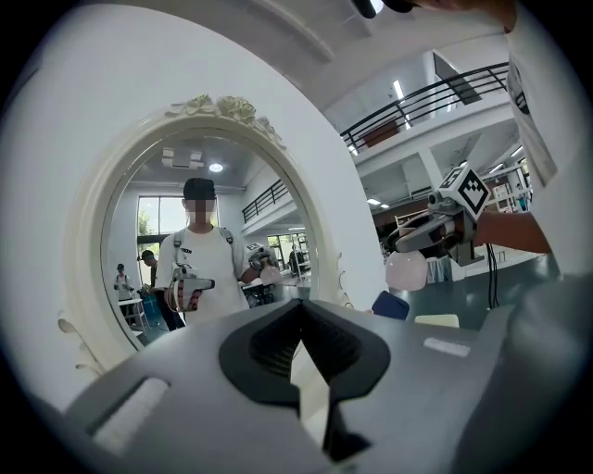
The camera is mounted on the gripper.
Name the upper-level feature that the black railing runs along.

A white balcony

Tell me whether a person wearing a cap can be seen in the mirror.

Yes, one can.

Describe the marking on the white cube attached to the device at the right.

It has a black-and-white square marker pattern, like a fiducial tag.

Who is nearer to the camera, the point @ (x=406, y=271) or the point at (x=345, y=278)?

That would be the point @ (x=406, y=271).

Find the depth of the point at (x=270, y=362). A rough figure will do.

Its depth is about 7 cm.

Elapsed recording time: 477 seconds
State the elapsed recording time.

477 seconds

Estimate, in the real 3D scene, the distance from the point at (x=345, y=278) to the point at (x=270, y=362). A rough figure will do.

Around 42 cm.

